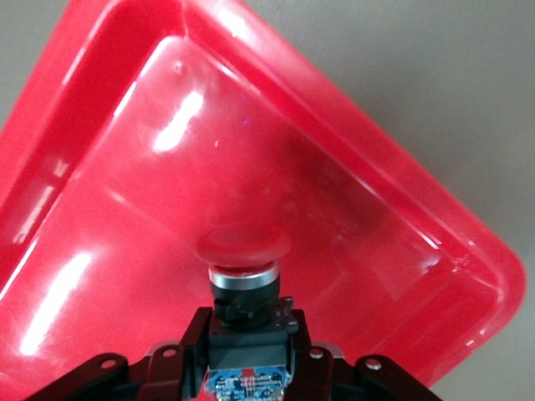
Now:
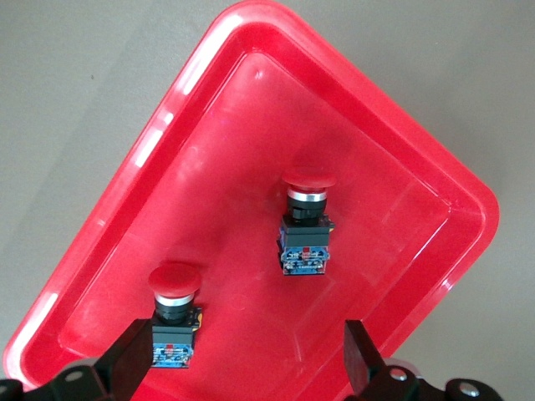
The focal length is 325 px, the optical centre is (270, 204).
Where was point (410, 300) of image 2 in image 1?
hidden
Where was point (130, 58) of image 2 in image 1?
out of view
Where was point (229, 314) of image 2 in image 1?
hidden
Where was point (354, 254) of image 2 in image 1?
[318, 315]
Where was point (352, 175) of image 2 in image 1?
[318, 216]
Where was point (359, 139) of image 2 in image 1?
[331, 168]
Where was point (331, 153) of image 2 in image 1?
[289, 185]
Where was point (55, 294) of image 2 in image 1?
out of view
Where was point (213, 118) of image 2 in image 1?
[118, 130]
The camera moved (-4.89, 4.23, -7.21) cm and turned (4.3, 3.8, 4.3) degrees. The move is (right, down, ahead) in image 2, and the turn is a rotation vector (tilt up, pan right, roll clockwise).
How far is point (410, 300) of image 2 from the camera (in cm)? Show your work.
Same point in image 1: hidden, so can't triangulate
Depth by eye ≈ 27.3 cm
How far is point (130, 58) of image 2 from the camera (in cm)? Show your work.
Same point in image 1: out of view, so can't triangulate
Depth by eye ≈ 21.4 cm
